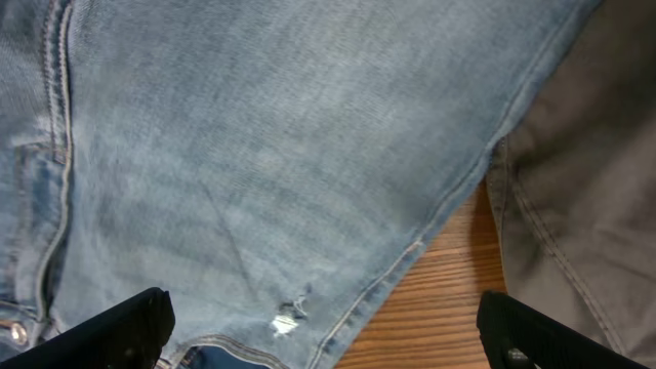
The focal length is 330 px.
Ranking the small tear at column 287, row 318 and the jeans at column 256, row 144 by distance from the camera, which comes out farther? Reply in plain English.
Comparing the jeans at column 256, row 144 and the small tear at column 287, row 318, the more distant object is the small tear.
What's the range from the camera to the spot at pixel column 441, row 258, in cm? Reply in plain English.
The depth of the spot at pixel column 441, row 258 is 23.2cm.
hey which is further back, the spot at pixel column 62, row 72 or the spot at pixel column 633, row 53
Reply in plain English.
Comparing the spot at pixel column 62, row 72 with the spot at pixel column 633, row 53, the object at greater depth is the spot at pixel column 62, row 72.
Depth to the spot at pixel column 140, row 161, please. [cm] Reply in plain English.
Looking through the camera, the spot at pixel column 140, row 161 is about 21.0cm away.
What's the distance between the small tear at column 287, row 318 and the spot at pixel column 140, row 161, in cm? Reply in plain English.
The small tear at column 287, row 318 and the spot at pixel column 140, row 161 are 15.0cm apart.
Give the depth of the spot at pixel column 240, row 29 relative to the camera. [cm] Reply in plain English.
The estimated depth of the spot at pixel column 240, row 29 from the camera is 18.6cm.
Is the spot at pixel column 188, row 150 out past 40cm from the camera?
Nope
What's the depth to the spot at pixel column 636, row 342, in cm? Reply in plain English.
The spot at pixel column 636, row 342 lies at roughly 18.6cm from the camera.
